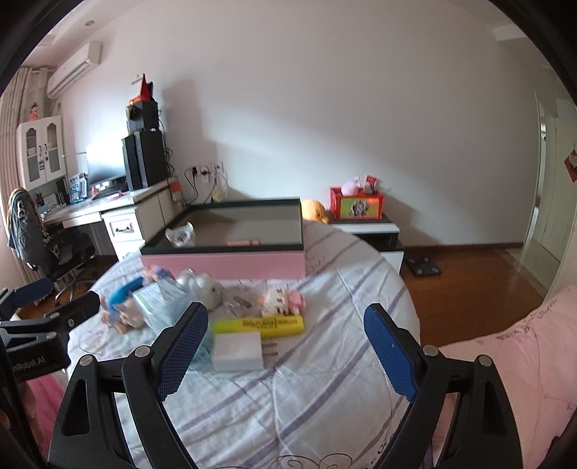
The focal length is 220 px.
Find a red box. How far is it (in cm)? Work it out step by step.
Location: (361, 206)
Edges: (357, 193), (357, 219)
Size in the image = 219 − 193 = 26 px
Actual size ≈ 16.2 cm
Depth = focal length × actual size ÷ size in the image = 220 × 16.2 ÷ 26 = 137.1 cm
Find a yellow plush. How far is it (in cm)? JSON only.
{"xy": [313, 210], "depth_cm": 125.6}
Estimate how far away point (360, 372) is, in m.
0.18
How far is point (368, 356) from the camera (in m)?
0.20
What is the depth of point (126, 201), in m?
0.98
